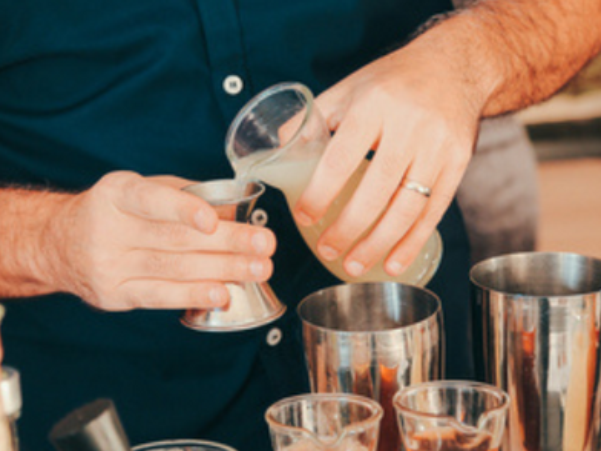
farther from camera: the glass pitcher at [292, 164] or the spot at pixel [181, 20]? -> Farther: the spot at pixel [181, 20]
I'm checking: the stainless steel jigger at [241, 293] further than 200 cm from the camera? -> no
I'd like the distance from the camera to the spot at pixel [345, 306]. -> Depth: 79.9 cm.
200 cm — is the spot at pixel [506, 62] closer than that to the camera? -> yes
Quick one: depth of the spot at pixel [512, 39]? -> It's about 95.4 cm away.
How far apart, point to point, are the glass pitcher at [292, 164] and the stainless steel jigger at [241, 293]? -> 7.5 cm
